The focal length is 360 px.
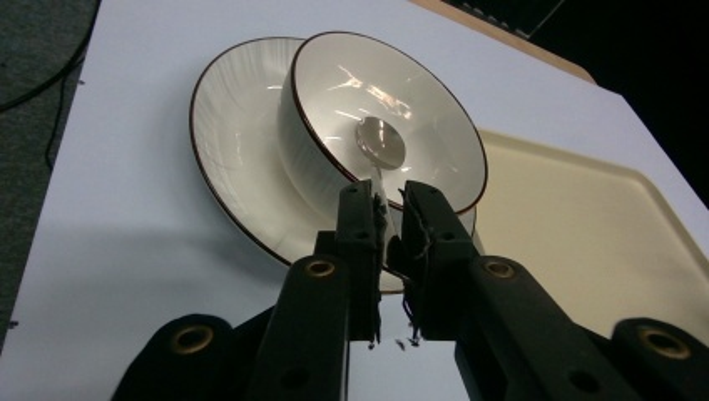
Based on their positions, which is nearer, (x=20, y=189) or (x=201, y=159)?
(x=201, y=159)

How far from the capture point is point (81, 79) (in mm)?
191

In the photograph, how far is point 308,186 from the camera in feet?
0.52

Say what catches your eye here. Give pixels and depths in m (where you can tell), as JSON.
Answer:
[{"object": "thin handle", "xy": [378, 184]}, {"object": "bowl", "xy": [418, 101], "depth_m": 0.219}, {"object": "spoon", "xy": [380, 141], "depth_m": 0.203}]

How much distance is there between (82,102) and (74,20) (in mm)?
1153

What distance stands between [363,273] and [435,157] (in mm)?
148

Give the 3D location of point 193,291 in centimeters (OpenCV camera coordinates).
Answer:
(-7.2, 4.0, 16.0)

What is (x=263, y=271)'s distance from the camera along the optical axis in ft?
0.59

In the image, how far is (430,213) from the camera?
0.09m

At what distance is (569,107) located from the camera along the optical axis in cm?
52.0

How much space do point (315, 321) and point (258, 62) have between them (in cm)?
20.5

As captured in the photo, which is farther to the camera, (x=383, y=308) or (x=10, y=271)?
(x=10, y=271)

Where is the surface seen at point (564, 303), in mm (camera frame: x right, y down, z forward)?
(161, 79, 277)

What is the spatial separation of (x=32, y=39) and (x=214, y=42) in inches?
41.21

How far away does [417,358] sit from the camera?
19.6 cm

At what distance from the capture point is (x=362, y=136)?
0.650ft

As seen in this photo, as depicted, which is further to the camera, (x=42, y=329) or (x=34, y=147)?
(x=34, y=147)

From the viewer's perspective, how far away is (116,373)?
133mm
